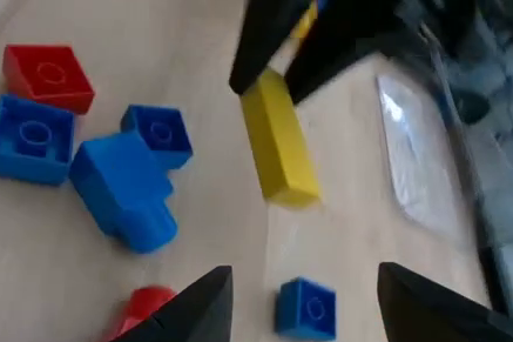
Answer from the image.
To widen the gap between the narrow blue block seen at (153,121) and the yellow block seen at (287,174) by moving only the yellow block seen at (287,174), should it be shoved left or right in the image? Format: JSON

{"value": "right"}

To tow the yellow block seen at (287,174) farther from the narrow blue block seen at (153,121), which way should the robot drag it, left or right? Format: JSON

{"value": "right"}

